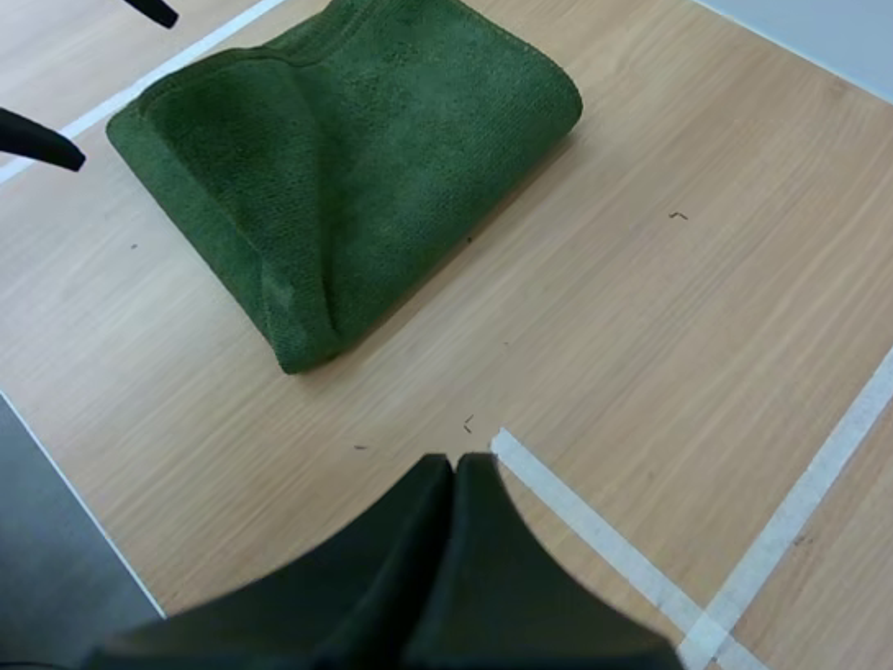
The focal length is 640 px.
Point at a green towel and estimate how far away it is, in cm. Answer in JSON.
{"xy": [330, 156], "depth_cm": 32.1}
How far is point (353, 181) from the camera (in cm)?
32.2
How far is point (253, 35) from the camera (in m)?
0.418
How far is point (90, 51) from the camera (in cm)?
41.7
